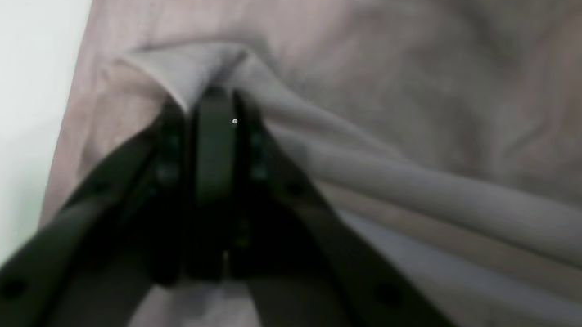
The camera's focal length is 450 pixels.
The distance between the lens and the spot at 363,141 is fourteen centimetres.
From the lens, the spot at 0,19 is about twelve centimetres away.
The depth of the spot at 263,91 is thirteen centimetres.
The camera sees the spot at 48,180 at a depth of thirteen centimetres.
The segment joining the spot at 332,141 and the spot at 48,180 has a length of nine centimetres.
